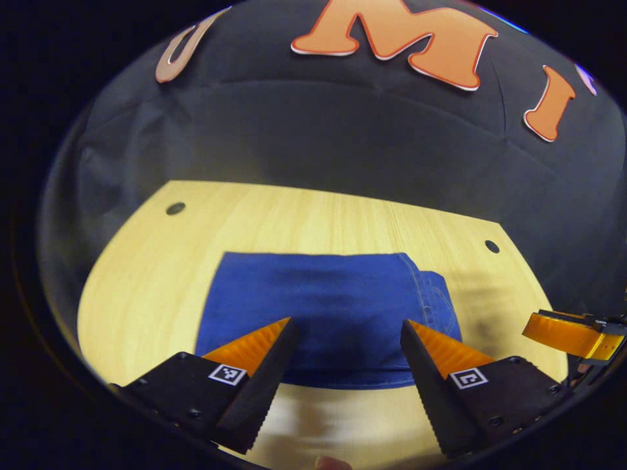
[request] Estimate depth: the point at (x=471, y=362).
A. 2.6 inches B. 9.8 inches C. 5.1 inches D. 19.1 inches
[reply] A.
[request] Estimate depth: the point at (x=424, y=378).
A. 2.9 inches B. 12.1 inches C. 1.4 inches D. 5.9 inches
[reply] A.
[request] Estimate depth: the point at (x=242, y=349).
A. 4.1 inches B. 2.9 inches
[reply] A.
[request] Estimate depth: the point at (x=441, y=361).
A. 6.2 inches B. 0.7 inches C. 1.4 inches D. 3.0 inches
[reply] D.
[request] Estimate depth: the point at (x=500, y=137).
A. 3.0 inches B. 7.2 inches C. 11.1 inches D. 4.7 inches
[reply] C.
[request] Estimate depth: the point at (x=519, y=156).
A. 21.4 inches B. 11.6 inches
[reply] B.
